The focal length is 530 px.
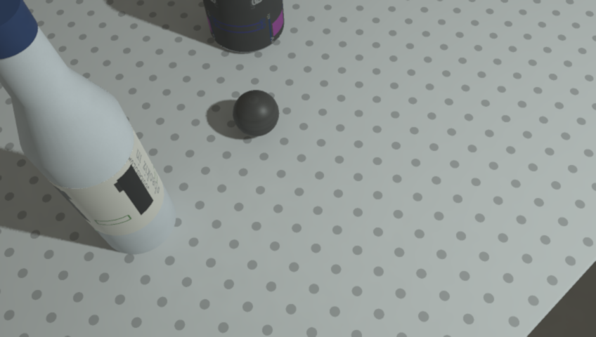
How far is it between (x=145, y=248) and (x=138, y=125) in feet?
0.402

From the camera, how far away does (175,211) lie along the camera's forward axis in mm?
434

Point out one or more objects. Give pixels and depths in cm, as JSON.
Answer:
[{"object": "ball", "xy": [256, 113], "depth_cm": 43.7}, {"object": "bottle", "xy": [81, 139], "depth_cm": 29.0}]

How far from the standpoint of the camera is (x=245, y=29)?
1.585 ft

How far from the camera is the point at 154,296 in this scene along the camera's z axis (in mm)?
402

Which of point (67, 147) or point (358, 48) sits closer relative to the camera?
point (67, 147)

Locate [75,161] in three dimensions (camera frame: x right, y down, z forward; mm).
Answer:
(-124, -4, 296)

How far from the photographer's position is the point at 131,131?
1.082 feet

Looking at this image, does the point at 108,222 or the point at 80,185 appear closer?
the point at 80,185

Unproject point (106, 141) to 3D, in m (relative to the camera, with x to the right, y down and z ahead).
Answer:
(-0.108, -0.015, 0.302)

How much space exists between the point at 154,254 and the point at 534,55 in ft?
1.275

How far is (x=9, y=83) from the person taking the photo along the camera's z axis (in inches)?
10.01

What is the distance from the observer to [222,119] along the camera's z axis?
47.9 cm

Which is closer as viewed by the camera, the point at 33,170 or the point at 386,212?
the point at 386,212

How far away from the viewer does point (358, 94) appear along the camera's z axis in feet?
1.601

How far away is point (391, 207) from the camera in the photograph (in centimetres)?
43.2

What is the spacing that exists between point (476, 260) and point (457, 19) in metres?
0.251

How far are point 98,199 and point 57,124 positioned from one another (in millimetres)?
68
